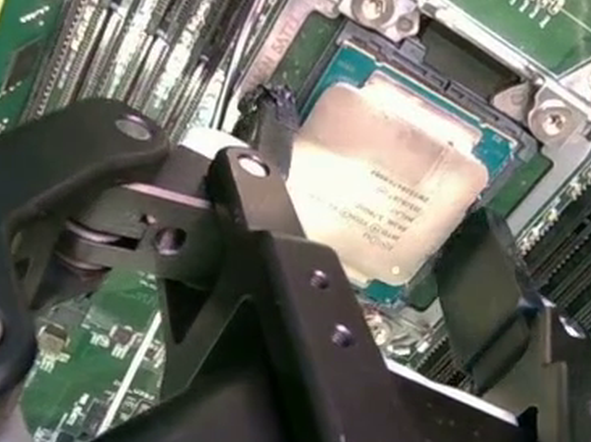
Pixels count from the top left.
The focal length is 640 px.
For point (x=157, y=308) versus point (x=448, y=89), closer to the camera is point (x=448, y=89).
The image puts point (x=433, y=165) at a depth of 14.0 centimeters.
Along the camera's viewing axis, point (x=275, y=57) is 13.9 centimeters out.
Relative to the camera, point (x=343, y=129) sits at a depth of 13.8 centimeters.
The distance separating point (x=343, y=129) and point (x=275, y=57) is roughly 2.1 centimeters.
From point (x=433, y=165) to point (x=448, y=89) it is 1.7 centimeters.
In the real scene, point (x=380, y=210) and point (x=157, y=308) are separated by 7.0 centimeters, point to point.
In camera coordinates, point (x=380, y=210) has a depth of 15.0 centimeters.
